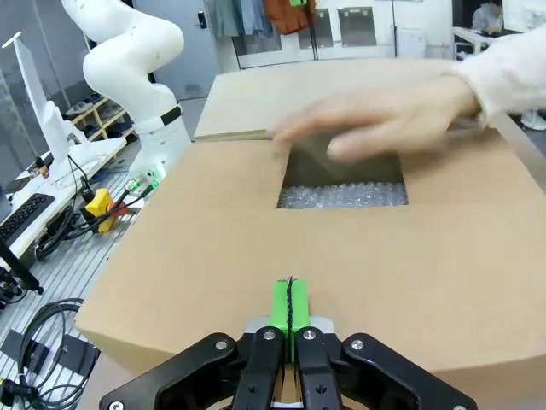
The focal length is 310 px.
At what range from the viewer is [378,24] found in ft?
10.14

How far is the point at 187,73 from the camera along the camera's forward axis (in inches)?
135.76

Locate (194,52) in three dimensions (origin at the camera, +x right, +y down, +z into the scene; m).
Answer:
(-0.932, -1.886, 3.247)

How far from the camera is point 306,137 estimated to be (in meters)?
0.30

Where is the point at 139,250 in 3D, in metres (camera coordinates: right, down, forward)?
(-0.095, 0.027, 0.204)

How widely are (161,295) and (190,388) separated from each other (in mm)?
94

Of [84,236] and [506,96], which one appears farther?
[84,236]

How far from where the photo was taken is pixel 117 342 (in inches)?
6.11

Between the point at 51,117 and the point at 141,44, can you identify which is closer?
the point at 141,44

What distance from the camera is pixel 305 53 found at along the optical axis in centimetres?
352.0

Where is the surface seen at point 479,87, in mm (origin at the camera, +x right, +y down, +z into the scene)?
(182, -110, 215)

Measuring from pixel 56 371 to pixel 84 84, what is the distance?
10.568 ft

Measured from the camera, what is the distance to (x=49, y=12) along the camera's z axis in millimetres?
1904

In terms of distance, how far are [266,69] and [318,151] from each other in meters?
0.16

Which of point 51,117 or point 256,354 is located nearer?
point 256,354

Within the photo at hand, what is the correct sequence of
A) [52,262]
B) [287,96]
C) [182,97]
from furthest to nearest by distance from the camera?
[182,97], [52,262], [287,96]

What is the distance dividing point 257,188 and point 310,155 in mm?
94

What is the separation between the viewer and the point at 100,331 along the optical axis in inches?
6.20

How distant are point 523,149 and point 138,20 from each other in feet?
2.56

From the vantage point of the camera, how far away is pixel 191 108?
10.924 feet

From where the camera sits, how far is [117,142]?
3.089 feet

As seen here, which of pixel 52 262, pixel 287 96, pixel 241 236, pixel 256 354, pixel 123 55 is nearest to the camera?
pixel 256 354
